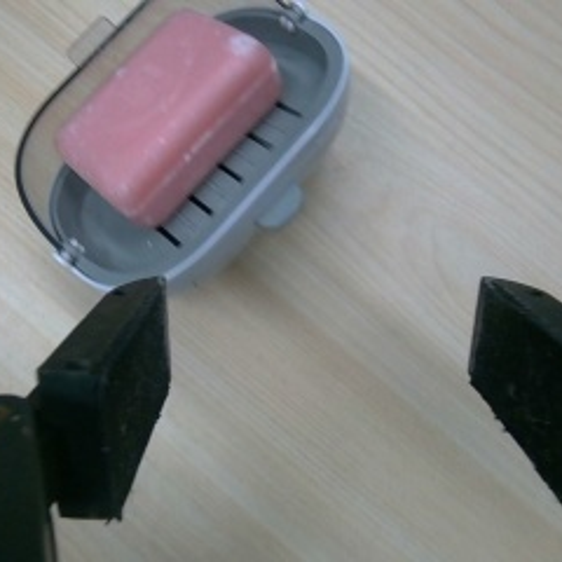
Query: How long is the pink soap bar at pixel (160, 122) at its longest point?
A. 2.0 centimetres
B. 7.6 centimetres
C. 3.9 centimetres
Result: B
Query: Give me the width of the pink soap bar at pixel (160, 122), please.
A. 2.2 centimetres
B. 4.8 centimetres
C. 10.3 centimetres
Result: B
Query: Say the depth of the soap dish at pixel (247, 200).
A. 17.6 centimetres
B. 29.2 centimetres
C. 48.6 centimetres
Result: A
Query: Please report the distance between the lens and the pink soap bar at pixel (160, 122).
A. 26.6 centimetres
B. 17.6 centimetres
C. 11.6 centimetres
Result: B
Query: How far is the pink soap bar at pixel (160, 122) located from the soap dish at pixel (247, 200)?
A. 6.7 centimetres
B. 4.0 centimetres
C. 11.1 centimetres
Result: B
